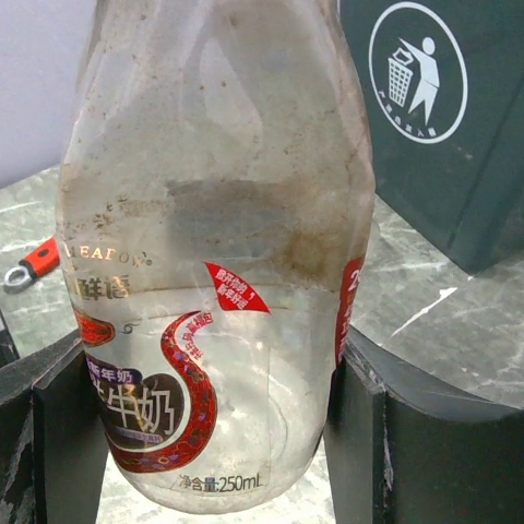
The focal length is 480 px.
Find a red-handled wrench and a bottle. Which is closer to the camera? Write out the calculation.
Red-handled wrench: pixel (39, 262), depth ≈ 57.0 cm
Bottle: pixel (216, 188), depth ≈ 7.9 cm
Depths: 7.9 < 57.0
Answer: bottle
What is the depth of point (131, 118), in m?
0.08
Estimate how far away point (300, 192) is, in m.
0.08
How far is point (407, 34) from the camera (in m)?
0.43
